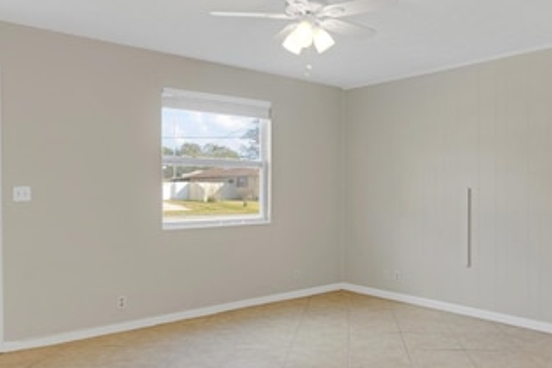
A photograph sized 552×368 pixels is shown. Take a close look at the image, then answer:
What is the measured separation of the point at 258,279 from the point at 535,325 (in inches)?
109

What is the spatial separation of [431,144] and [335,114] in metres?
1.38

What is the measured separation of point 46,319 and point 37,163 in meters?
1.23

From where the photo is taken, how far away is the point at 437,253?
509 centimetres

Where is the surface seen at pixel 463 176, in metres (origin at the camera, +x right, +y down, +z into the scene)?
(1.88, -0.08, 4.86)

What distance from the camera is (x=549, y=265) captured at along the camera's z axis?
4.16 meters

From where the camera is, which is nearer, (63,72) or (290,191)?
(63,72)

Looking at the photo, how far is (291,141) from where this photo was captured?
5.71 metres

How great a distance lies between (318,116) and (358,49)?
1.55 m

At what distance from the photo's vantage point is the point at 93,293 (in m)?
4.39

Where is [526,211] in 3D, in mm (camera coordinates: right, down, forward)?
(2270, 244, 4336)

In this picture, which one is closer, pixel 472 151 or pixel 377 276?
pixel 472 151

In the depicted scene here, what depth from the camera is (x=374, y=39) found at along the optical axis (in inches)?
163

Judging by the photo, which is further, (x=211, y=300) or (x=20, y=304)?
(x=211, y=300)

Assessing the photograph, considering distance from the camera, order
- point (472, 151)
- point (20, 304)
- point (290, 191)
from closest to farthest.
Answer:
point (20, 304) < point (472, 151) < point (290, 191)

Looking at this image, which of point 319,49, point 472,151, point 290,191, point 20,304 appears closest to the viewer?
point 319,49

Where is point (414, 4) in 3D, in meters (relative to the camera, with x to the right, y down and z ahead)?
(0.94, -1.21, 3.33)

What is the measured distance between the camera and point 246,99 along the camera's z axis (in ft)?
17.5

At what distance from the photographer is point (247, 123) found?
18.0 feet

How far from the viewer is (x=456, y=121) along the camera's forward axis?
494 cm

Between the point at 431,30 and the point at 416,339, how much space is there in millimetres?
2502

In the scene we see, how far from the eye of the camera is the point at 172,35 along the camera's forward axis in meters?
4.26

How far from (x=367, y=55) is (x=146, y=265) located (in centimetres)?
278
